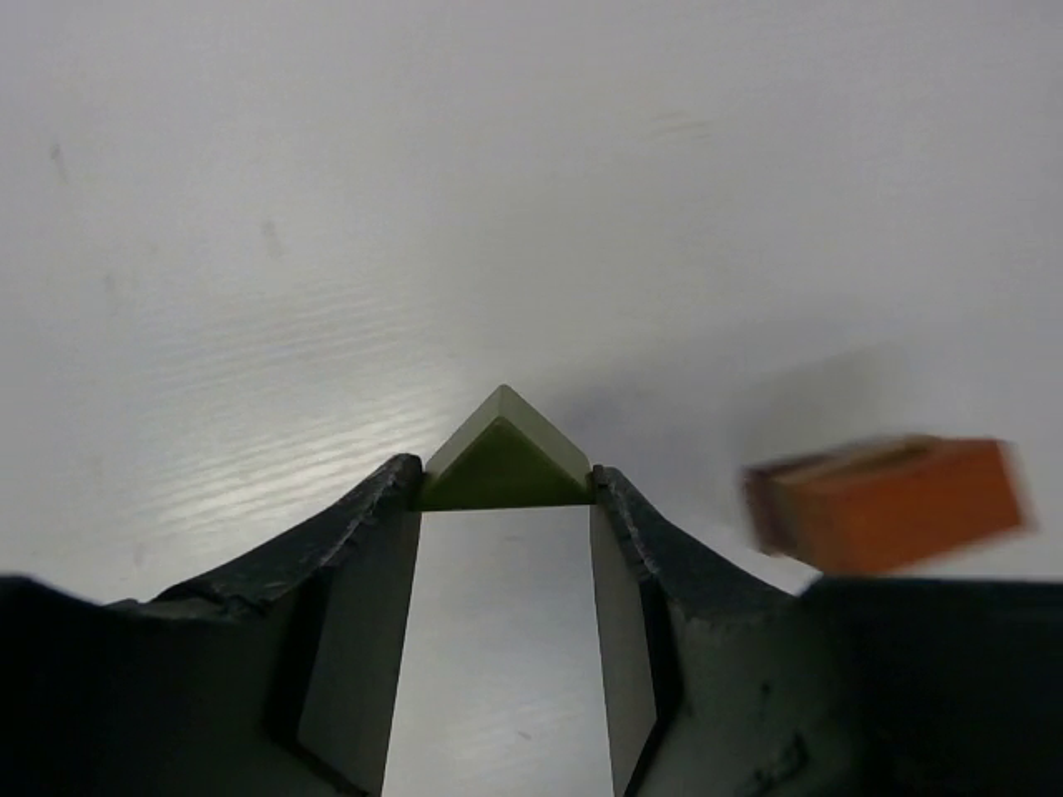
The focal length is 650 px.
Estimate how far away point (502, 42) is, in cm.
26.6
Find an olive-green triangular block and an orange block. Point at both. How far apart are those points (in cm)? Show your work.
Olive-green triangular block: at (507, 457), depth ≈ 12.8 cm
Orange block: at (861, 510), depth ≈ 19.4 cm
Difference in the image plane ≈ 10.6 cm
Depth difference = 19.4 - 12.8 = 6.6 cm
Distance = √(difference in the image plane² + depth difference²) = √(10.6² + 6.6²) = 12.5 cm
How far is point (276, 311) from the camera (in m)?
0.252
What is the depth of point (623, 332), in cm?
26.4
